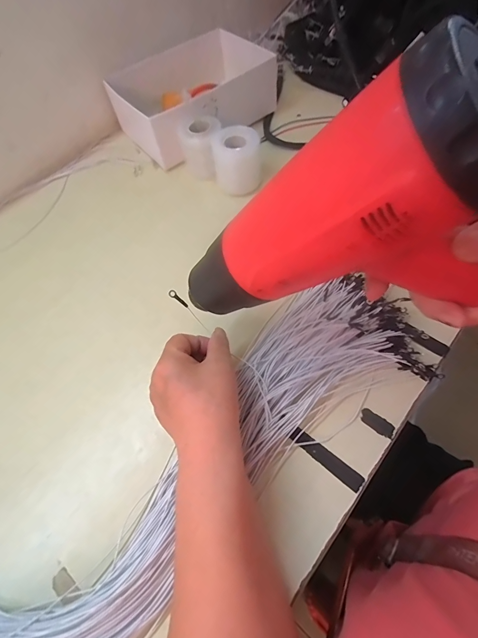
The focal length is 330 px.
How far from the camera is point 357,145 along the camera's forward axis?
0.132 metres

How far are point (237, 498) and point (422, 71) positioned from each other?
0.800 ft

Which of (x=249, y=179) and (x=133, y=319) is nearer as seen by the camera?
(x=133, y=319)

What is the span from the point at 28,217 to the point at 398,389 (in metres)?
0.512

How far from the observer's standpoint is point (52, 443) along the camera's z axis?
318mm

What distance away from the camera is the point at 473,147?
0.349 feet

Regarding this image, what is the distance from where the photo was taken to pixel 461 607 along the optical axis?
0.182 m

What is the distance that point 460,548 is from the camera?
0.751 feet

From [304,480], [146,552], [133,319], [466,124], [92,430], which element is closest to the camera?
[466,124]

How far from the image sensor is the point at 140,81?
0.524 meters

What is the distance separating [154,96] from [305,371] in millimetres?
513

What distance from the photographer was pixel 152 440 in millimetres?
310

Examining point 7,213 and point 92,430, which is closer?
point 92,430

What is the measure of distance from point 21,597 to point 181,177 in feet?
1.617

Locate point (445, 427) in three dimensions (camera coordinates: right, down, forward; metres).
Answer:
(0.622, 0.325, 0.987)

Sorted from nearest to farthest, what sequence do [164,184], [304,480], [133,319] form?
[304,480]
[133,319]
[164,184]

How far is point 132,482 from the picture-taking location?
0.958 feet

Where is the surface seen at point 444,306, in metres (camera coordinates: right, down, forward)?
(0.127, -0.008, 0.204)

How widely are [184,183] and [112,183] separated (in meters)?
0.108

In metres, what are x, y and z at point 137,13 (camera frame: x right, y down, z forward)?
(-0.165, -0.494, 0.531)

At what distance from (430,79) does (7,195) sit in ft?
1.890

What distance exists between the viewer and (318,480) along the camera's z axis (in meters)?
0.287
